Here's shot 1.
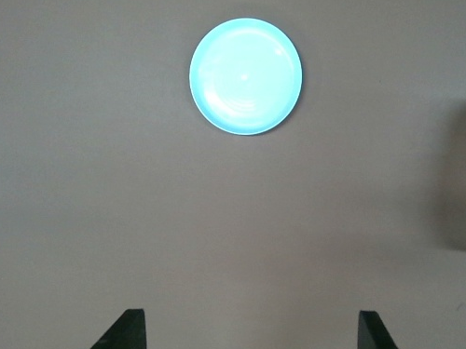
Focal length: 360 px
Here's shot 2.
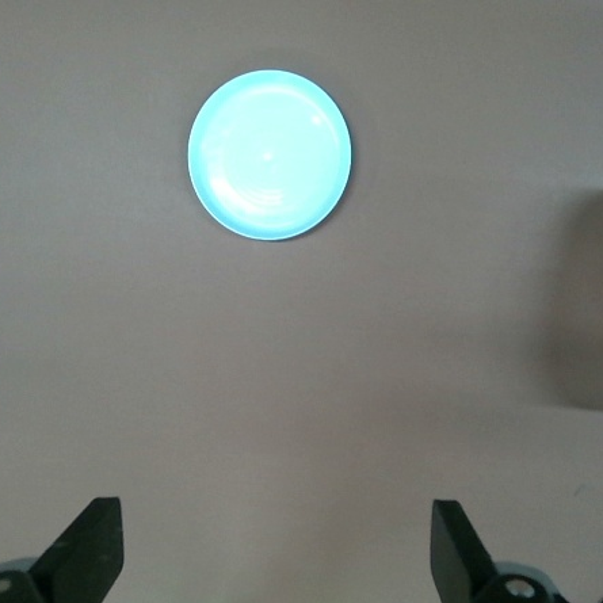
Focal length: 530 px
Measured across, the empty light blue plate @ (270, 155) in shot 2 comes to nineteen centimetres.
